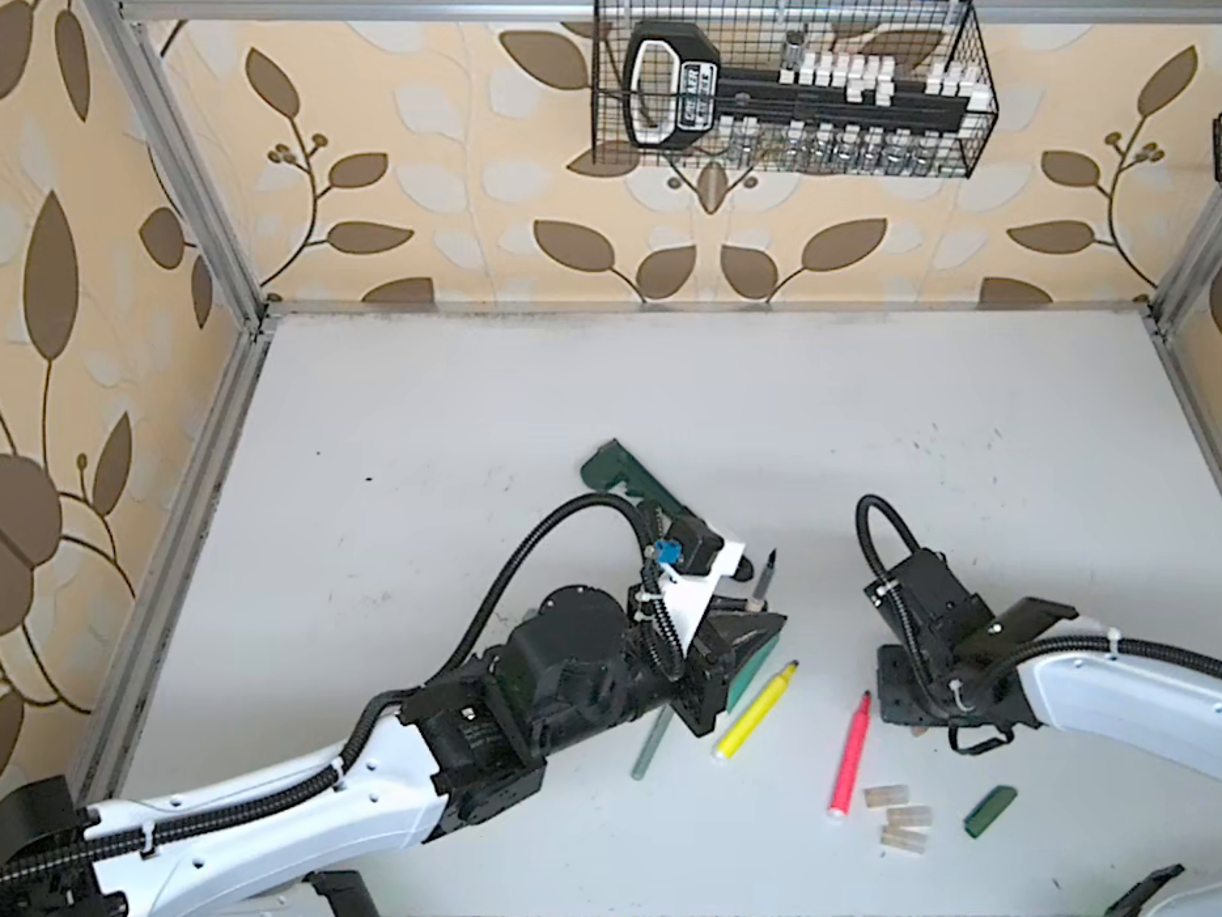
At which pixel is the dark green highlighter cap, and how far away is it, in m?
(988, 810), 0.834 m
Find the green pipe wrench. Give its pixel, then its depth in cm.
(610, 467), 105.3 cm
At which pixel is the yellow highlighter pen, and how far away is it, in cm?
(762, 709), 89.2 cm
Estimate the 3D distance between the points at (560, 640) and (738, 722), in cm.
37.7
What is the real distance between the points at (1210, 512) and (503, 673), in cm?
82.9
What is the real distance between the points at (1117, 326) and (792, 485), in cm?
50.2
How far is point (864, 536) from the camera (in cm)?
74.6
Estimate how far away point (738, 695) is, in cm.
90.5
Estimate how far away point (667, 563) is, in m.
0.634
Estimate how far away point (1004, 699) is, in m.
0.651
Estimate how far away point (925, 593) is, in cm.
72.0
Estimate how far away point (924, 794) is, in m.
0.855
